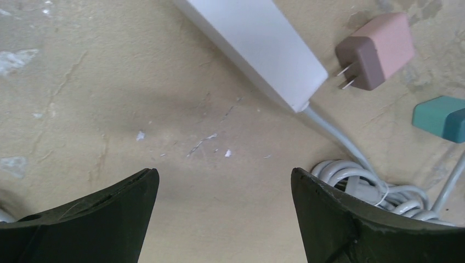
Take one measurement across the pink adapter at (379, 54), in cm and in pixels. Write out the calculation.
Actual span ~ 4.3 cm
Edge pixels: (360, 28), (393, 74)
Span in the image = sqrt((393 - 360)**2 + (74 - 28)**2) = 57 px
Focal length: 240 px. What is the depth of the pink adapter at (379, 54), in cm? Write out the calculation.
Distance = focal length * actual span / span in the image = 240 * 4.3 / 57 = 18.1 cm
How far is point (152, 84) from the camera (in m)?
0.164
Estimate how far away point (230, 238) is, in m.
0.240
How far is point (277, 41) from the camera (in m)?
0.125
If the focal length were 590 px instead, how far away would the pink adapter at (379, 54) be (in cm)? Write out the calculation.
Distance = focal length * actual span / span in the image = 590 * 4.3 / 57 = 44.5 cm
